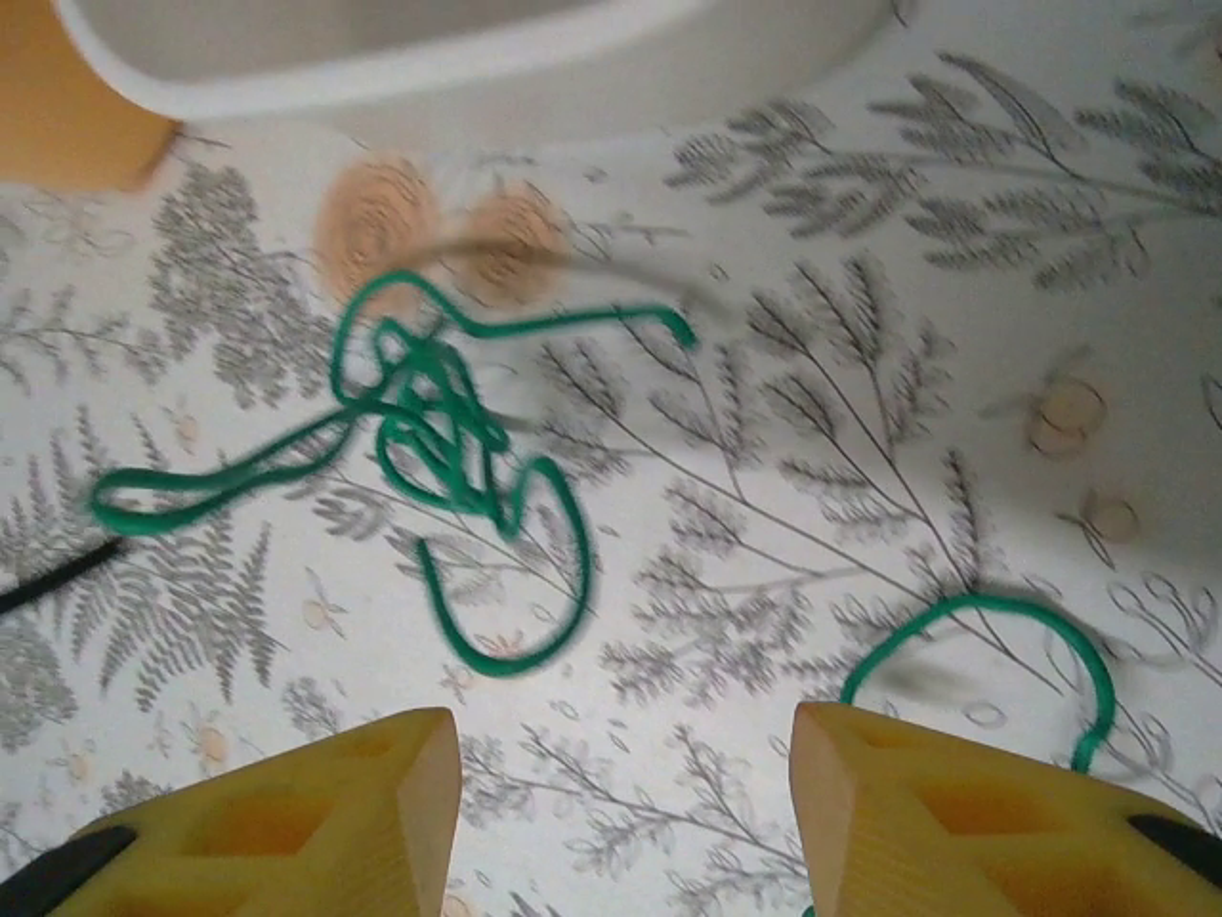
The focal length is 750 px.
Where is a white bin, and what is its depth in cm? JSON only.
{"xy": [413, 75], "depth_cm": 10.2}
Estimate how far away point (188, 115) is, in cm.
12.3
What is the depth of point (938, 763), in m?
0.073
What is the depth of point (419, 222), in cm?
18.4
